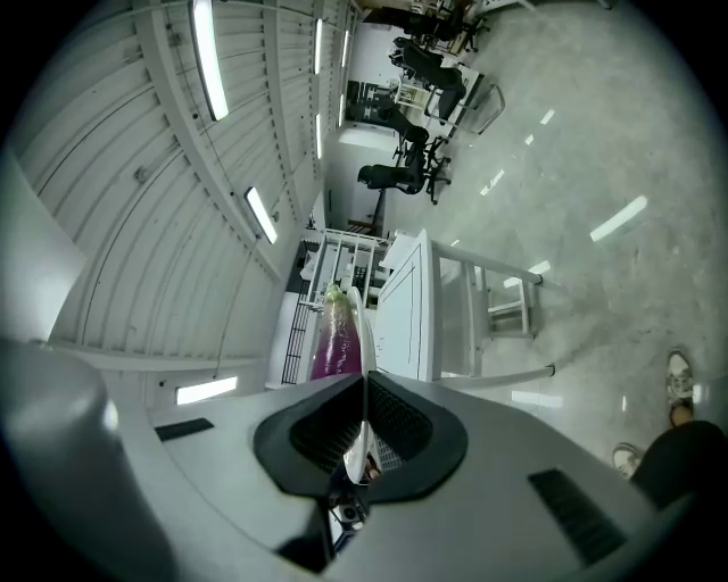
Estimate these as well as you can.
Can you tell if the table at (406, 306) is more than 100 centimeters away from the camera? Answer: no
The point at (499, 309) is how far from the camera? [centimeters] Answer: Close to 93.6 centimeters.
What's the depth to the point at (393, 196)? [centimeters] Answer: Around 454.4 centimeters.
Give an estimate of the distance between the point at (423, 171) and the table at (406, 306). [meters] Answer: About 2.070 meters.
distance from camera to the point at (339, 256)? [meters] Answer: Estimated at 4.240 meters.
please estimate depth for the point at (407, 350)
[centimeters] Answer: I'd say 59.6 centimeters.
